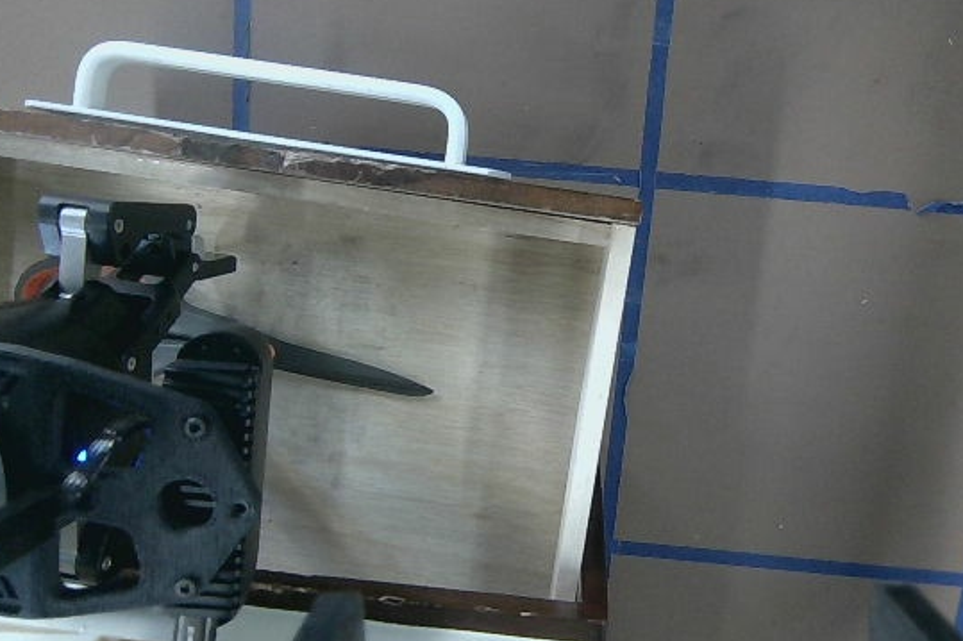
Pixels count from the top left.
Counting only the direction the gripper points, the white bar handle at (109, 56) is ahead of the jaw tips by 20 centimetres.
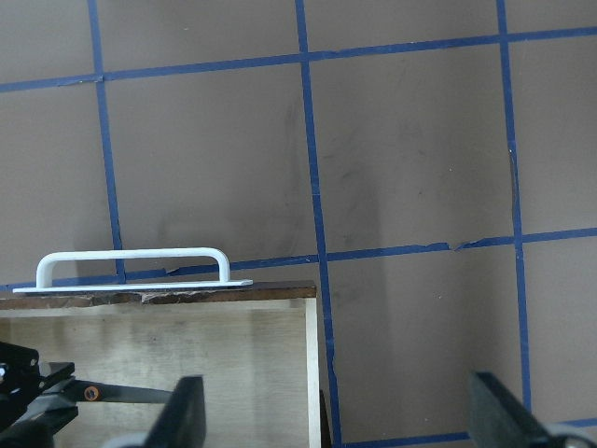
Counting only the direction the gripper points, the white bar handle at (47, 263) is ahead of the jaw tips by 22 centimetres.
